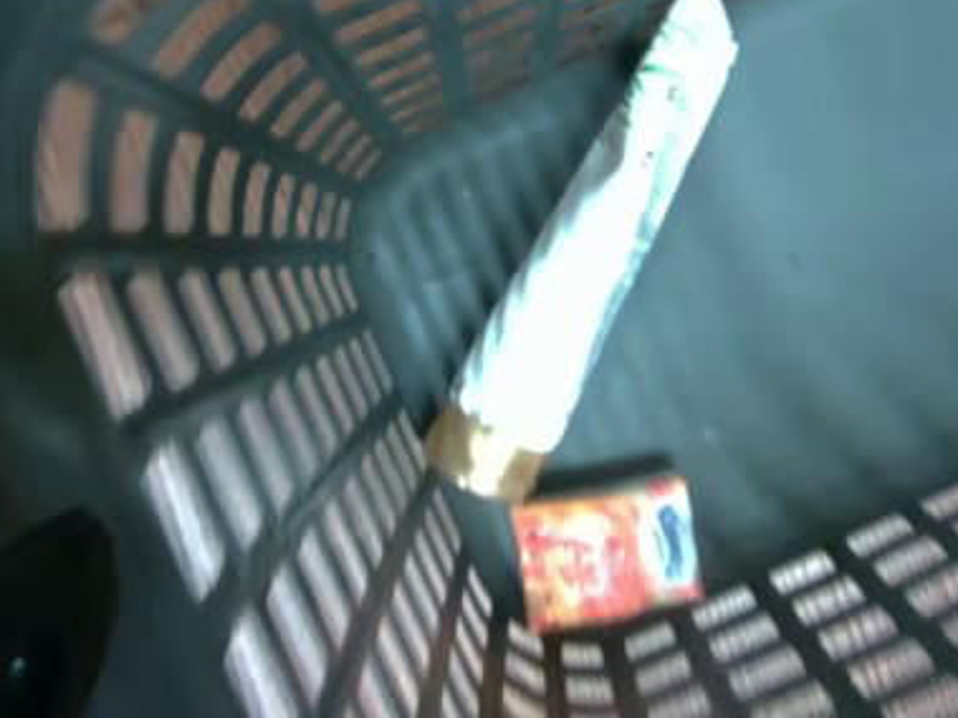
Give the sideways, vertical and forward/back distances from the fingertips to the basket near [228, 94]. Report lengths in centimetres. 7.2 to the left, 2.2 up, 12.6 forward
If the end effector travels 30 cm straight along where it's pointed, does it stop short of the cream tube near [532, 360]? No.
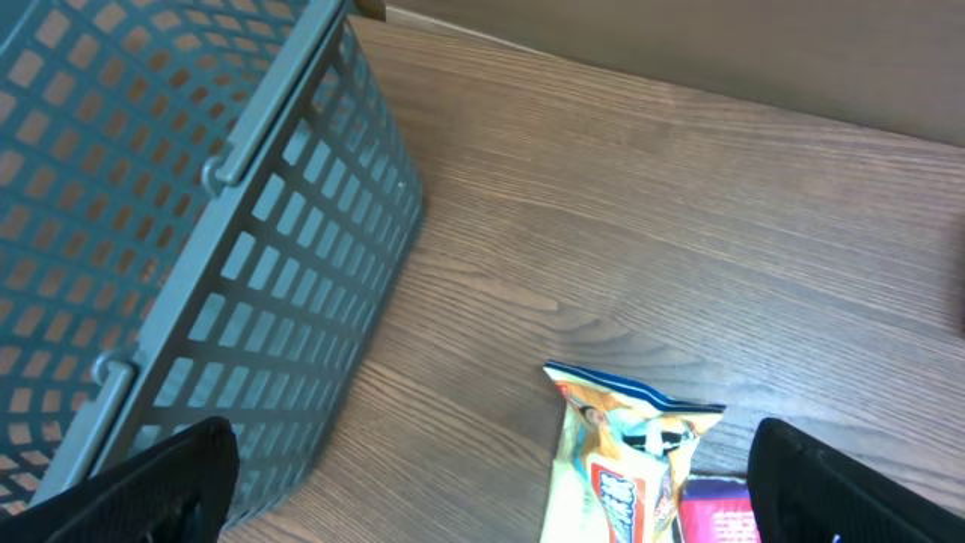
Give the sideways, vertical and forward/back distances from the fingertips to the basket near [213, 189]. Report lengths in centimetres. 12.4 to the left, 0.8 up, 14.8 forward
